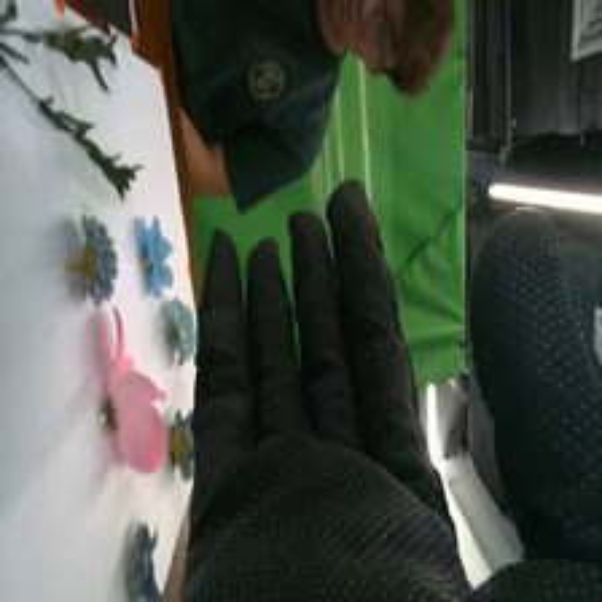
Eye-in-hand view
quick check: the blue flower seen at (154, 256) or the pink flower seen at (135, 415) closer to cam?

The pink flower is in front.

